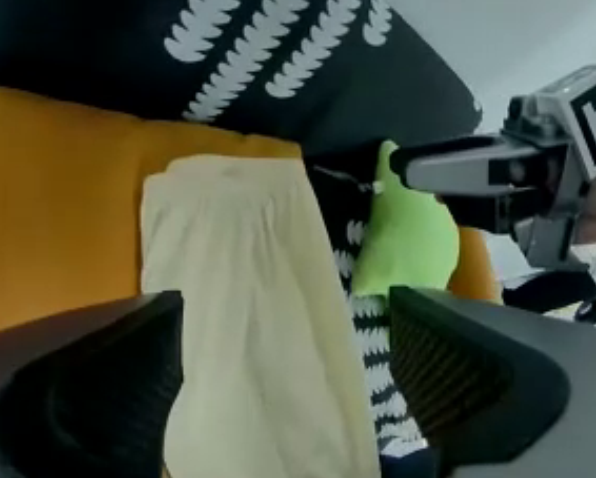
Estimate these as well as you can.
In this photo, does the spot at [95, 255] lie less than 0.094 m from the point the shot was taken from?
no
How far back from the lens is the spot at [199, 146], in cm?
30.6
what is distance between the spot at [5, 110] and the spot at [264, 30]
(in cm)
26.6
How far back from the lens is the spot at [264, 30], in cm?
28.5
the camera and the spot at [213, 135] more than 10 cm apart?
yes
